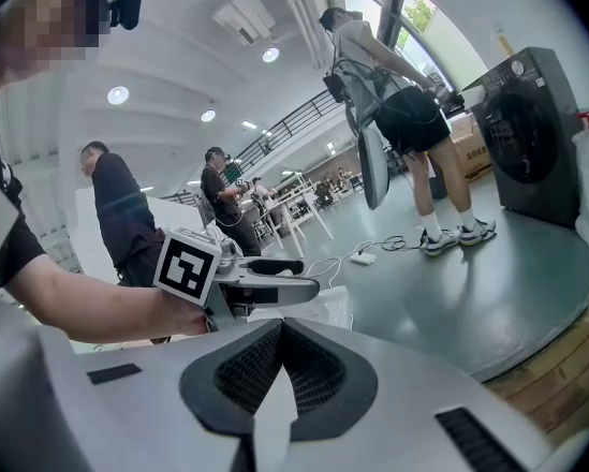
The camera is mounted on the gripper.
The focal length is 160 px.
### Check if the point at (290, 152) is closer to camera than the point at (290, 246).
no

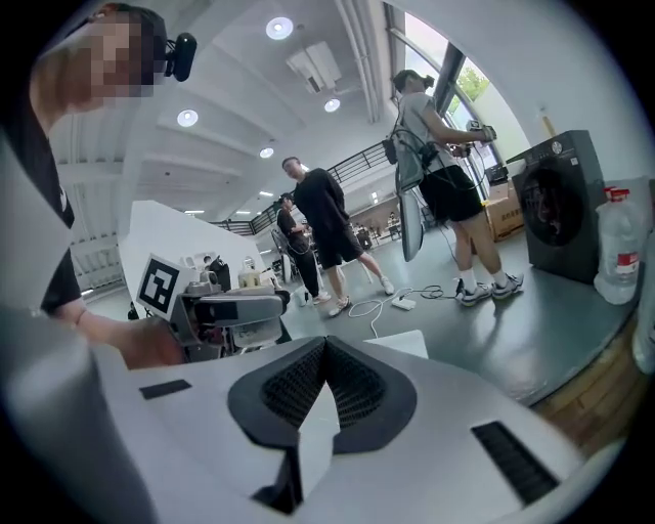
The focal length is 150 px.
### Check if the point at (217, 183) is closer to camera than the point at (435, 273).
no

